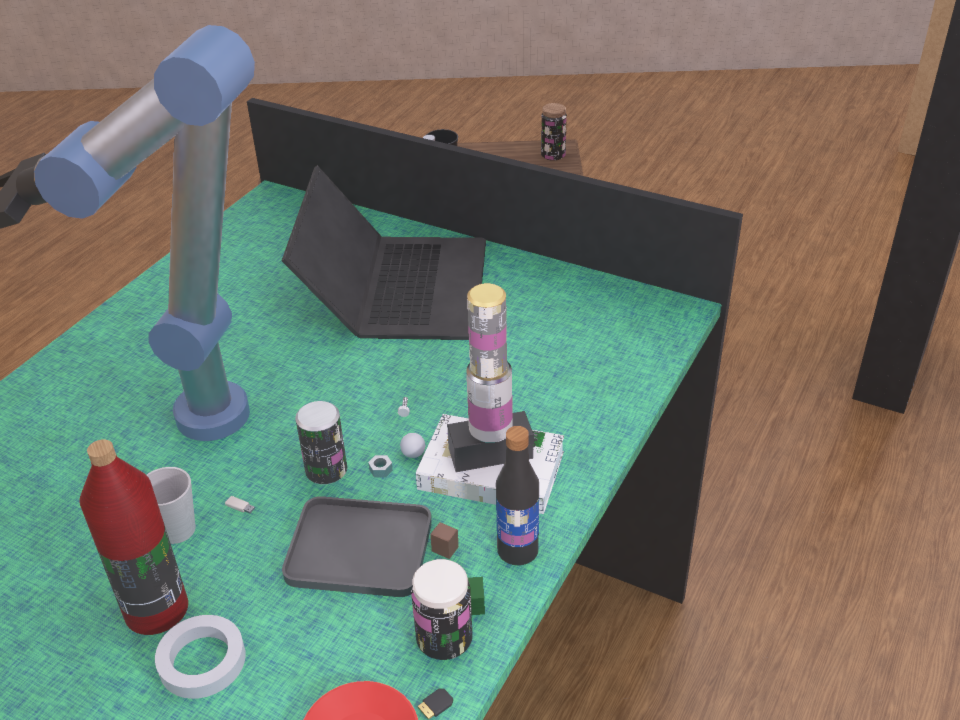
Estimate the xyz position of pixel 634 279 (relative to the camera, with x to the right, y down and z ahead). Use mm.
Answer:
(297, -155, 2062)

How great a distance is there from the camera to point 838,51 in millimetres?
4764

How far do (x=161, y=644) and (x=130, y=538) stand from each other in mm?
173

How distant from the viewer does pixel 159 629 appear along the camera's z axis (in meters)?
1.455

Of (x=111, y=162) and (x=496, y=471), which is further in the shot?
(x=496, y=471)

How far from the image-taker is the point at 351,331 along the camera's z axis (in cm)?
193.6

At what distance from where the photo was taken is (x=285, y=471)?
5.549 ft

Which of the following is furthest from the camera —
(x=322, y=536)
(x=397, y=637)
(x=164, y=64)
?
(x=322, y=536)

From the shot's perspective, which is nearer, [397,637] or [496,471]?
[397,637]

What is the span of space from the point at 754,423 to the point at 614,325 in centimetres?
122.6

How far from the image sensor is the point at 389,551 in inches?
61.26

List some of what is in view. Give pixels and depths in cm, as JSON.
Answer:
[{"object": "can", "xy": [321, 442], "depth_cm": 160.5}]

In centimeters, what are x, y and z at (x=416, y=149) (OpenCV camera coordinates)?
(-12.6, -41.9, 213.3)

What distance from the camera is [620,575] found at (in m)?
2.609

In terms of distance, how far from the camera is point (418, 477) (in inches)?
64.39

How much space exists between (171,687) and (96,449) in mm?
330

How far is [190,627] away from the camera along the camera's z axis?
143.7 centimetres

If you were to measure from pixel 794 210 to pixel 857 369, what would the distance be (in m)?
0.895
